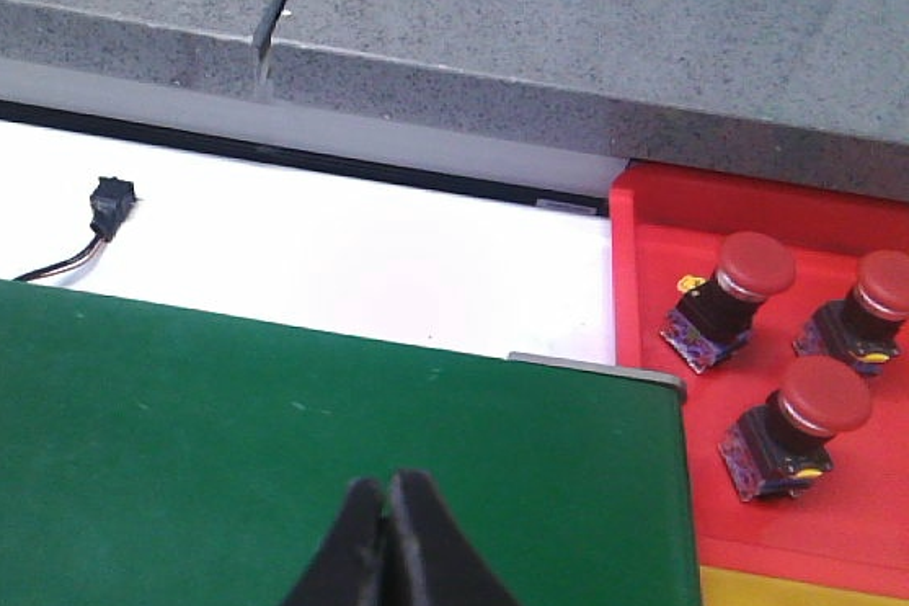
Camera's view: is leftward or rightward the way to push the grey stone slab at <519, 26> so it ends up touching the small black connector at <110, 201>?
leftward
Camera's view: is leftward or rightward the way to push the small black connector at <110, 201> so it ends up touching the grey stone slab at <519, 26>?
rightward
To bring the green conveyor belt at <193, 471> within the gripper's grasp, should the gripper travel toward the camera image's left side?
yes
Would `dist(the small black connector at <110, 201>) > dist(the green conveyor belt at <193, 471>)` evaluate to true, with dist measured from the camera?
yes
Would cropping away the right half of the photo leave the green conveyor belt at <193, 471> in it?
yes
